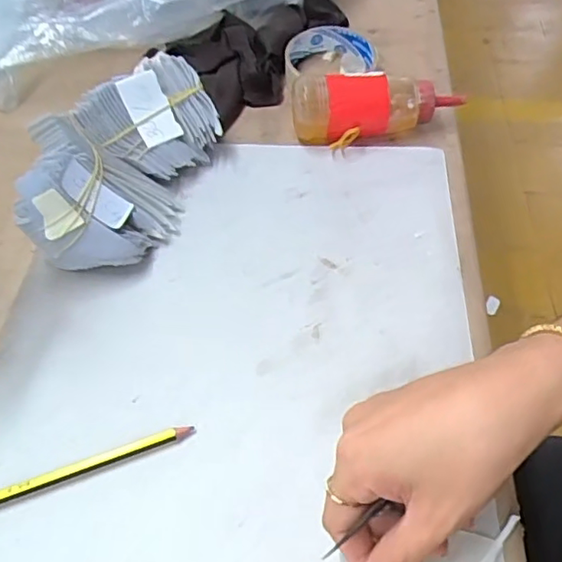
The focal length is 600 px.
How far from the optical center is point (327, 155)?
0.482 meters

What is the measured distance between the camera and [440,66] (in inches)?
22.43

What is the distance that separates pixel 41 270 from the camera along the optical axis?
419 millimetres

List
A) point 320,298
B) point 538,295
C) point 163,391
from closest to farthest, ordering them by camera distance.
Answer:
point 163,391, point 320,298, point 538,295

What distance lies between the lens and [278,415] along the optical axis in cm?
35.2

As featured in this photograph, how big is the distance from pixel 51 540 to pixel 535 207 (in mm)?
1482

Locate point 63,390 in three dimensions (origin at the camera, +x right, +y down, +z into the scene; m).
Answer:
(-0.132, 0.066, 0.362)

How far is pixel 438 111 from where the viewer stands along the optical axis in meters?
0.508

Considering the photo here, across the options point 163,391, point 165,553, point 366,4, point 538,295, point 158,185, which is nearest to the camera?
point 165,553

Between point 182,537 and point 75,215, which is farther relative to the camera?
point 75,215

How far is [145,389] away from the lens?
360 millimetres

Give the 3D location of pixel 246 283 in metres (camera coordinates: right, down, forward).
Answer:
(-0.024, 0.002, 0.418)

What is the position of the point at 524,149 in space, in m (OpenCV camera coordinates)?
(0.677, -0.365, 1.661)

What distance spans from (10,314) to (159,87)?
0.658 ft

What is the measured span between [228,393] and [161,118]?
0.737ft

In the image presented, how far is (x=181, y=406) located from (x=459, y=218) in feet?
0.800

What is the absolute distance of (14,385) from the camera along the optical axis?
0.365m

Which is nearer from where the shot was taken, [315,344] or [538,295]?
[315,344]

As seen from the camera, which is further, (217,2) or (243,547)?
(217,2)

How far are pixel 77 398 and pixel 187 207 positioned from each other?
0.547 ft

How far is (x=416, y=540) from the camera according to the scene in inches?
10.42

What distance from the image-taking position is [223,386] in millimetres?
360

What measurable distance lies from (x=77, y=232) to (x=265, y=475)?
19.2 cm
